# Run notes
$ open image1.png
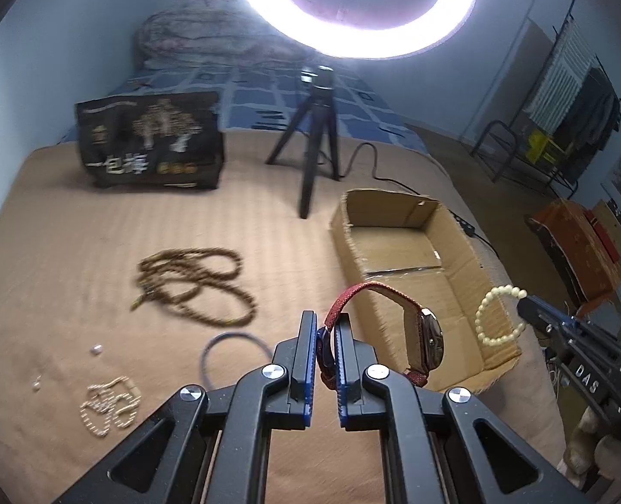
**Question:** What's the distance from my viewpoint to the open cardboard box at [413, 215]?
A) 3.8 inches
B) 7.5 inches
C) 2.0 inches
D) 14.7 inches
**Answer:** D

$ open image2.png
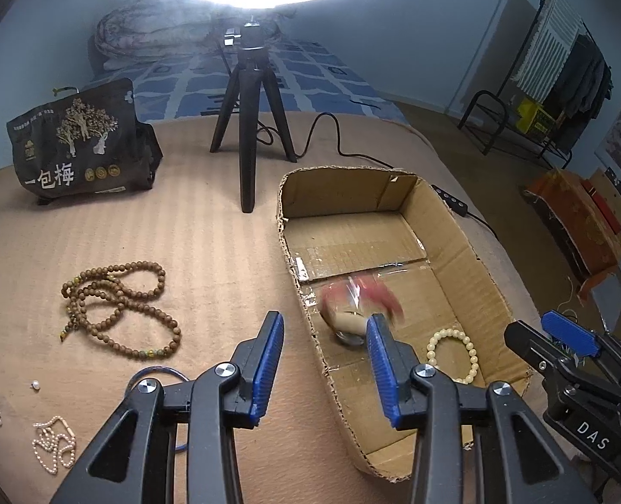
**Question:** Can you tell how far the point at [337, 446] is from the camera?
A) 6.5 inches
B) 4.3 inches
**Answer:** A

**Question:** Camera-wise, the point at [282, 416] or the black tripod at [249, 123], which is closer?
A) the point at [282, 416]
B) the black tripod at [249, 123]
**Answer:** A

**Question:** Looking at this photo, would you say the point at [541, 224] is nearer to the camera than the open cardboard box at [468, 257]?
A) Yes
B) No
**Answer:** B

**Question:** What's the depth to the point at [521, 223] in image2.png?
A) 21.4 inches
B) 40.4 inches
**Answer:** B

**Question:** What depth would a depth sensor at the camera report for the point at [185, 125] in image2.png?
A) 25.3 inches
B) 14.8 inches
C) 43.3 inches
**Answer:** B

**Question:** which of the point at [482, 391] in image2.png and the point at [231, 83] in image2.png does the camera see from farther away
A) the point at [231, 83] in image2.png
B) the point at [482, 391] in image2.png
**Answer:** A

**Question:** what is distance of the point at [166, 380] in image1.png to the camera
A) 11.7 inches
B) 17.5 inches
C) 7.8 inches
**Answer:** C

